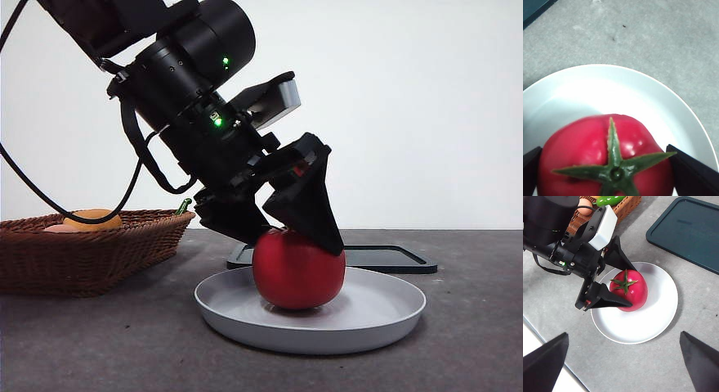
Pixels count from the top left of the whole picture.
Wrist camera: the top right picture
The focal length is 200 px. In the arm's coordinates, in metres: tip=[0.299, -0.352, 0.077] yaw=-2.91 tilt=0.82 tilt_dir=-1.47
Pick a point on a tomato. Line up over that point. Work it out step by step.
Tomato: at (606, 168)
Going straight down, the gripper lands at: (606, 150)
Gap right in the picture ~ -0.003 m
Gap up in the picture ~ -0.013 m
Picture right, in the arm's axes = (cos(yaw), sin(yaw)) = (cos(-2.91), sin(-2.91)) = (-0.973, -0.230)
Picture up, in the arm's axes = (-sin(yaw), cos(yaw)) = (0.230, -0.973)
Move = gap right * picture right + gap up * picture up = -0.003 * (-0.973, -0.230) + (-0.013) * (0.230, -0.973) = (0.000, 0.013) m
New position = tip + move = (0.299, -0.352) + (0.000, 0.013) = (0.299, -0.339) m
Length of the move = sqrt(0.000**2 + 0.013**2) = 0.013 m
Already lined up (within 0.02 m)? 0.013 < 0.02, so yes
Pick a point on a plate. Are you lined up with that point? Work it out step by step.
Plate: at (549, 99)
Going straight down, the gripper lands at: (606, 150)
Gap right in the picture ~ -0.045 m
Gap up in the picture ~ 0.052 m
Picture right, in the arm's axes = (cos(yaw), sin(yaw)) = (cos(-2.91), sin(-2.91)) = (-0.973, -0.230)
Picture up, in the arm's axes = (-sin(yaw), cos(yaw)) = (0.230, -0.973)
Move = gap right * picture right + gap up * picture up = -0.045 * (-0.973, -0.230) + 0.052 * (0.230, -0.973) = (0.056, -0.040) m
New position = tip + move = (0.299, -0.352) + (0.056, -0.040) = (0.355, -0.392) m
Length of the move = sqrt(0.056**2 + (-0.040)**2) = 0.069 m
Lined up (within 0.02 m)? 0.069 >= 0.02, so no
